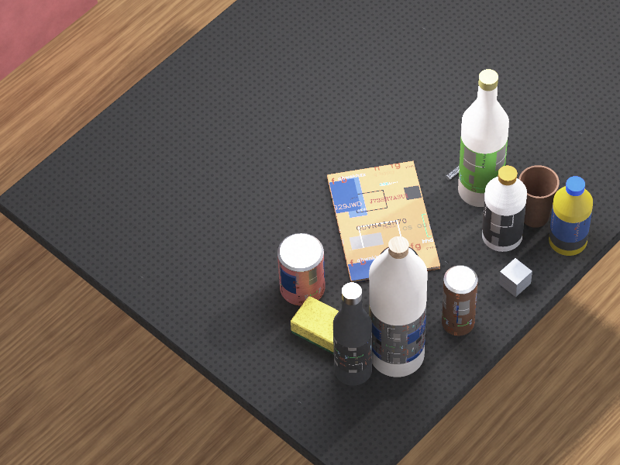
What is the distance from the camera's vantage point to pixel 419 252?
336.4 cm

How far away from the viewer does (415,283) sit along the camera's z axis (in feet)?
10.00

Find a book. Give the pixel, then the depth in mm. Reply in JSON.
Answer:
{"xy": [380, 215], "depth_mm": 3408}

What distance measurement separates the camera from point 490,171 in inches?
131.58

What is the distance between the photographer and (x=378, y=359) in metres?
3.22

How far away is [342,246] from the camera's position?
3378 mm

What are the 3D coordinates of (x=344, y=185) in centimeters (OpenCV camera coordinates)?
(5.8, -7.9, 344.5)

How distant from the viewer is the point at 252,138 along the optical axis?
3.52 metres

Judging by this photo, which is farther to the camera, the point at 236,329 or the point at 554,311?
the point at 554,311

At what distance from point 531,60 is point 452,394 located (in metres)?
0.69

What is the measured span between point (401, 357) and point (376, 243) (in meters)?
0.26

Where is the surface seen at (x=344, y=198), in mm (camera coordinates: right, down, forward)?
(58, -58, 3430)

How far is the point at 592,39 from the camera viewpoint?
362.2cm

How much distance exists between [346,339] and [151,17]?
5.280 ft

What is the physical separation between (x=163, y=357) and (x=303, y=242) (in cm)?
86.3

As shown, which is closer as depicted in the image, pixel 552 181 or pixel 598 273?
pixel 552 181

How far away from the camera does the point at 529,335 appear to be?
159.38 inches

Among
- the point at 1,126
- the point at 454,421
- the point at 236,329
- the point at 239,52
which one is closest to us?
the point at 236,329

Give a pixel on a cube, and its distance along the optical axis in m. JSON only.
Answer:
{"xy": [515, 277], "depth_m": 3.298}
